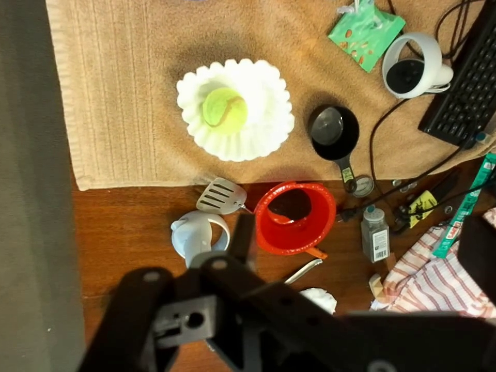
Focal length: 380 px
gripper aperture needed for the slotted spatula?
Just about 7.8cm.
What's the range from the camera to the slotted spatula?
Maybe 60.1cm.
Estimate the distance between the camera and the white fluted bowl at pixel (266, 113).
The white fluted bowl at pixel (266, 113) sits about 56.8cm away.
